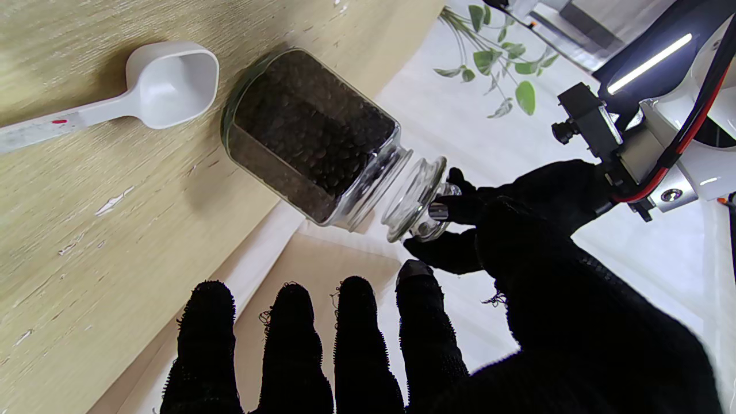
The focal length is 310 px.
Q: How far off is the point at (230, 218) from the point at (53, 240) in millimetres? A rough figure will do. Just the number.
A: 255
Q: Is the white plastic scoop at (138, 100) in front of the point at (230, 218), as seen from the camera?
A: yep
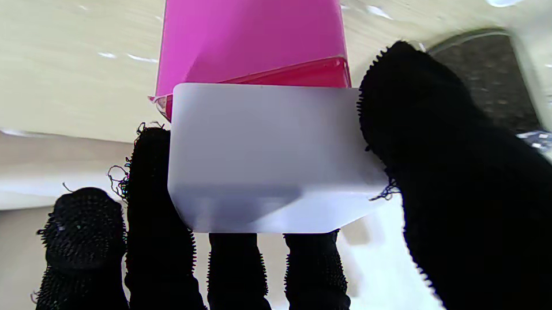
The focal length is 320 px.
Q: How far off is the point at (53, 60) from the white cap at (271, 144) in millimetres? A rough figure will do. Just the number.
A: 331
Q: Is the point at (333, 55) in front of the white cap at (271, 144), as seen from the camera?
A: nope
